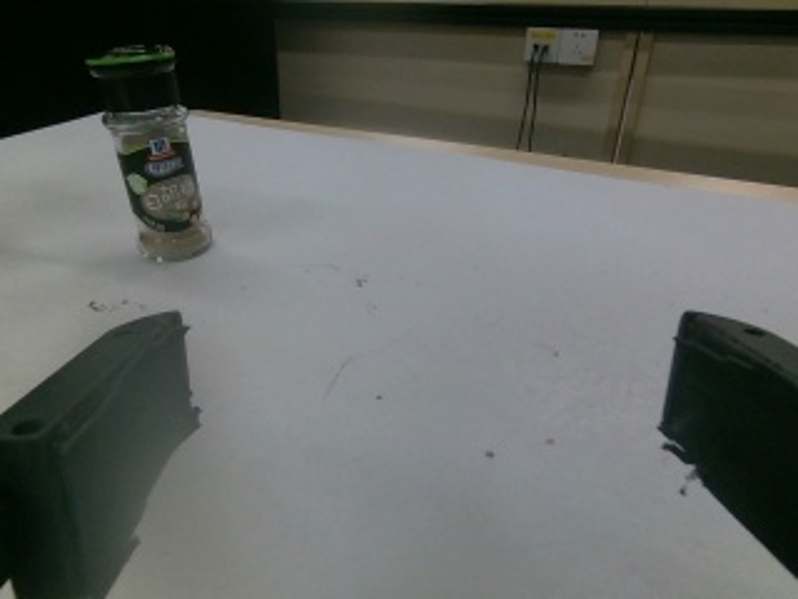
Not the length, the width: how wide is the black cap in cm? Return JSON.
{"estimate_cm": 3.3}
